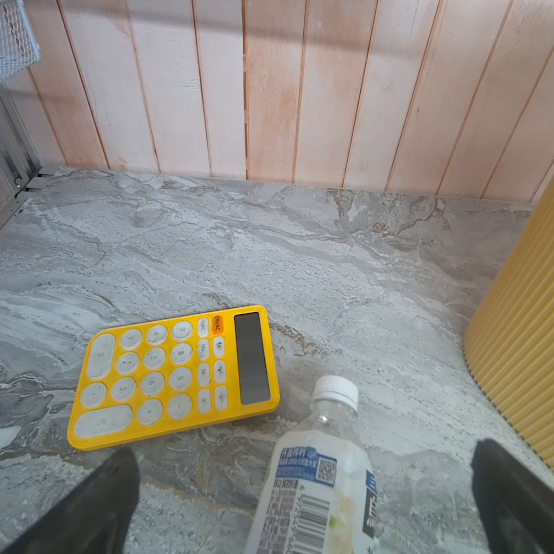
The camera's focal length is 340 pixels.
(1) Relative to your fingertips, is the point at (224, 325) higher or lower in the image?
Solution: higher
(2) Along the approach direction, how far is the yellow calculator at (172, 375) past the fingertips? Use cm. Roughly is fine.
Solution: 12 cm
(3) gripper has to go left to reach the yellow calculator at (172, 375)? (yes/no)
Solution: yes
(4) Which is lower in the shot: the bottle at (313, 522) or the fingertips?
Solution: the bottle at (313, 522)
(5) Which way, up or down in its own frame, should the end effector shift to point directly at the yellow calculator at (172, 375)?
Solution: down
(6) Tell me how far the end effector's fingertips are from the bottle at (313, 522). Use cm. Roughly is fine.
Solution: 9 cm
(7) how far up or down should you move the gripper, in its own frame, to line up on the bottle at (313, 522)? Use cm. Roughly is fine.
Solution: down by 8 cm
